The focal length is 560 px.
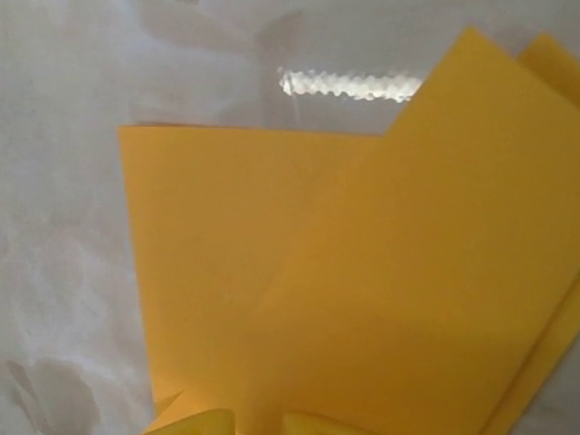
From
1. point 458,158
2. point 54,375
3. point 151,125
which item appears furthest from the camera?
point 54,375

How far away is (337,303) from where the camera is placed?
7.7 cm

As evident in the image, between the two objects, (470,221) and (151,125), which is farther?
(151,125)

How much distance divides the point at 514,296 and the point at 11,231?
4.31 inches

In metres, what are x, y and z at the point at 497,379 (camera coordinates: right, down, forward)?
(0.025, 0.019, 0.067)

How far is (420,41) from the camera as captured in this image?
0.208 feet

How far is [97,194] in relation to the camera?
0.340 ft

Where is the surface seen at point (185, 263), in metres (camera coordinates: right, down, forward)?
(-0.018, 0.008, 0.092)

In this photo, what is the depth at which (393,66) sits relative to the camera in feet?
0.22

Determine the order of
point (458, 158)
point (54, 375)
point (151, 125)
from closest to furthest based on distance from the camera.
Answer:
point (458, 158) < point (151, 125) < point (54, 375)

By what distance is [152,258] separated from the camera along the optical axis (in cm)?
9.7

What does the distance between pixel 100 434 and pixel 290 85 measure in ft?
0.32

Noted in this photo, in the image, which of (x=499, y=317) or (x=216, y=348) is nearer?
(x=499, y=317)

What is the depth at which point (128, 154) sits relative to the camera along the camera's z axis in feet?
0.31

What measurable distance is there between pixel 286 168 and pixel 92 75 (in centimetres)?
4.3

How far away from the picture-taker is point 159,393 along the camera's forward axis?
0.347 ft

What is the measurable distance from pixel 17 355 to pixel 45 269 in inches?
1.40

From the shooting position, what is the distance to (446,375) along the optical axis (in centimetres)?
7.1

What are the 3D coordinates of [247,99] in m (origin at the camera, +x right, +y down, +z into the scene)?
(-0.006, -0.017, 0.079)

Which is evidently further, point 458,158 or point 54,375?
point 54,375

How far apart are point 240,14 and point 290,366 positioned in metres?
0.05

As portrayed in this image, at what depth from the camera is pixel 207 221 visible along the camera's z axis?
0.09 m

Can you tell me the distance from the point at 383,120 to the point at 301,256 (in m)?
0.02
